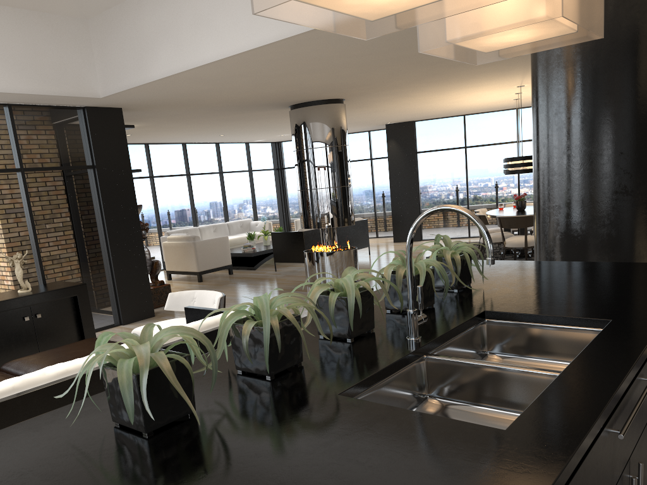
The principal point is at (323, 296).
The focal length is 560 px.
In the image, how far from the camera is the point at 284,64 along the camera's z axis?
546 cm

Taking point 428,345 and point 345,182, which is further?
point 345,182

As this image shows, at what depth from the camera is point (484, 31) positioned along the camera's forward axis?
6.61ft

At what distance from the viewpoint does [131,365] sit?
45.4 inches

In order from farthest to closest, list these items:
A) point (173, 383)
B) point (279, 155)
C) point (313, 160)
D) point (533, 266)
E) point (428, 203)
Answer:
point (279, 155) > point (428, 203) > point (313, 160) > point (533, 266) > point (173, 383)

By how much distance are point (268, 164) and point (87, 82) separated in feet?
28.8

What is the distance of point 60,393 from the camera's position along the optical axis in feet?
8.96

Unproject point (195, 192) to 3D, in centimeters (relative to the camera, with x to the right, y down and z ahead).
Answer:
(-298, -242, 1301)

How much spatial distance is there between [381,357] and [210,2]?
4452 mm

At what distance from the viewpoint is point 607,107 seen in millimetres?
3496

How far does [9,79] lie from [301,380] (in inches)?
220

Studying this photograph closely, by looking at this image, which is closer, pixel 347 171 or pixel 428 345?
pixel 428 345

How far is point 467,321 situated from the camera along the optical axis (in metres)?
1.93

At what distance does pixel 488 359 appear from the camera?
6.71ft

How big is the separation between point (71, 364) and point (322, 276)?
5.94 metres

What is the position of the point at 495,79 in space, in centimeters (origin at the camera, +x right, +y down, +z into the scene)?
(238, -299, 772)

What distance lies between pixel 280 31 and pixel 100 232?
379cm

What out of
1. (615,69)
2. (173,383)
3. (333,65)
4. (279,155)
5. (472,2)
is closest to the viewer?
(173,383)

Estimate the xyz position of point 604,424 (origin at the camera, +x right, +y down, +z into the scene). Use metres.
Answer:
(0.59, 0.27, 1.18)

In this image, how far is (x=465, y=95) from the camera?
910 cm

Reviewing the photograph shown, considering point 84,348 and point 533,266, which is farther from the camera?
point 84,348

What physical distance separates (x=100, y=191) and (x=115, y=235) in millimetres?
580

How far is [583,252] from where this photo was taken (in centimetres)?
370
